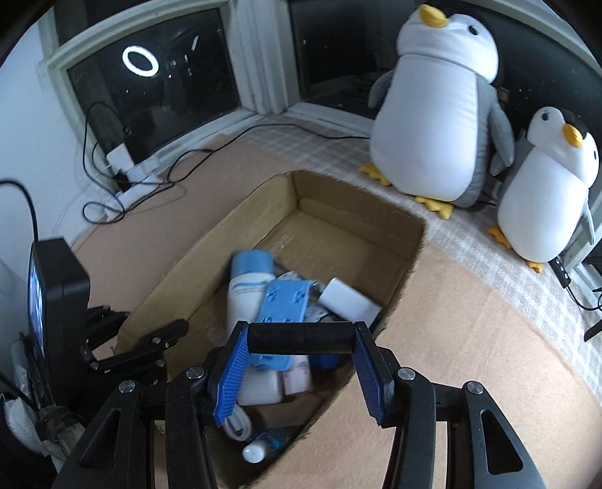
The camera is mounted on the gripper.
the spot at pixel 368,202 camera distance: 23 centimetres.
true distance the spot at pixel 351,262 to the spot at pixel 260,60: 52 centimetres.
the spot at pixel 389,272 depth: 23 centimetres.
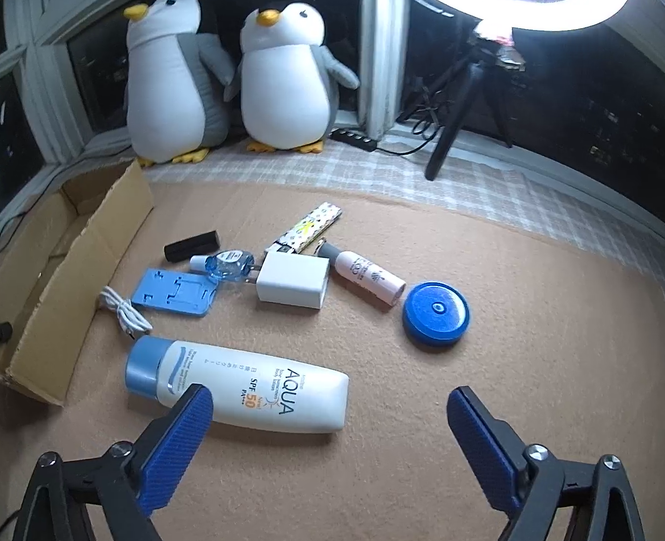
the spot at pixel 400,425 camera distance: 16 centimetres.
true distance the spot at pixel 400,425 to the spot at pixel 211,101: 43 centimetres.
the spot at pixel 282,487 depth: 14 centimetres.
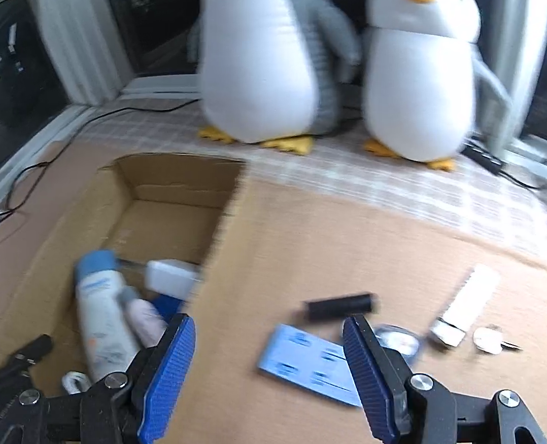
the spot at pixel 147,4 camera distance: 47 centimetres.
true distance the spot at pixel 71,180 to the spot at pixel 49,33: 35 centimetres.
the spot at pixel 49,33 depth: 42 centimetres.
